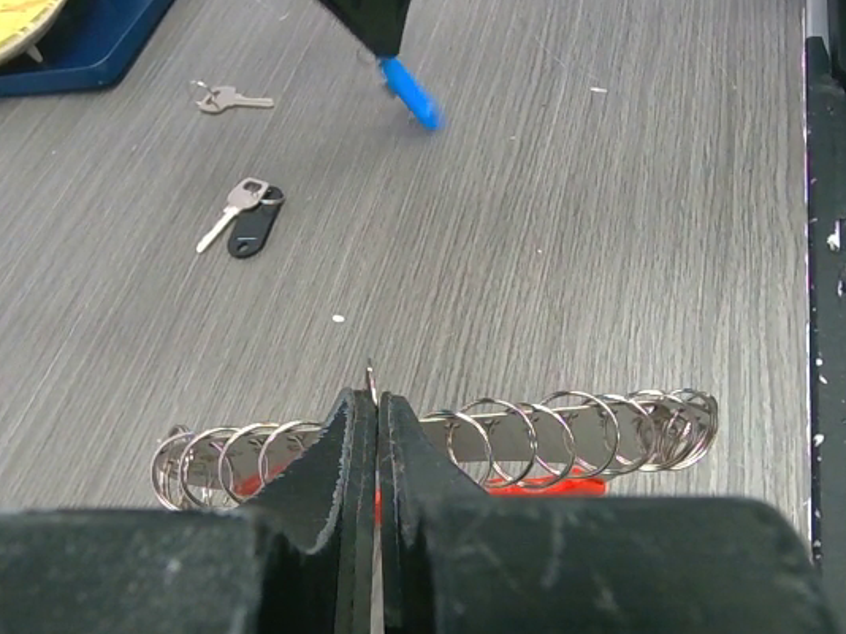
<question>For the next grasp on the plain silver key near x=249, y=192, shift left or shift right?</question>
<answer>Left.</answer>
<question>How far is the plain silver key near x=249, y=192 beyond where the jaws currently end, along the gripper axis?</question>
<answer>19.5 cm.</answer>
